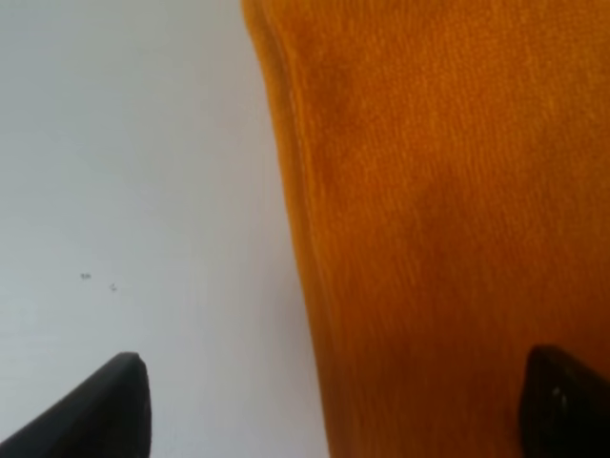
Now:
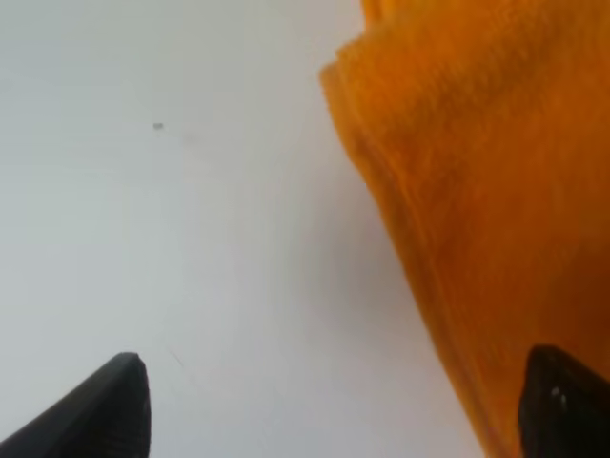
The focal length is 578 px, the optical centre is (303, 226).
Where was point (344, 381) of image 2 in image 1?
out of view
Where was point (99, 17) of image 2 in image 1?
[33, 164]
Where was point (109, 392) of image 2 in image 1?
on the gripper
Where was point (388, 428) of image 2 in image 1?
out of view
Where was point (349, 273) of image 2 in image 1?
[267, 427]
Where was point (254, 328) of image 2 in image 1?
out of view
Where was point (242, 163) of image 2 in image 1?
[164, 310]
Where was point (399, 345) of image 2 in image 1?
out of view
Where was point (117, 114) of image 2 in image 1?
[42, 256]
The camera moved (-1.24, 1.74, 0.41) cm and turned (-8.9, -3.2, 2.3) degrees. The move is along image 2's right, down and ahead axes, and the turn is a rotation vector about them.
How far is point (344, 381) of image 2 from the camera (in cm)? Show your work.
Match in image 1: out of view, so can't triangulate
Depth: about 17.8 cm
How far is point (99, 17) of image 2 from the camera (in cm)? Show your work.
Match in image 1: (33, 164)
Lens distortion: small
Without the rotation = (33, 164) rotated by (8.9, 3.2, -2.3) degrees = (61, 84)
Disparity in y = 84 - 17 = 67 px
Pixels from centre = 84 - 226 = -142 px
Depth = (focal length * move down - pixels from centre * move ahead) / disparity = (578 * 1.74 - (-142) * 0.41) / 67 = (1005.72 - (-58.22)) / 67 = 1063.94 / 67 = 15.9 cm
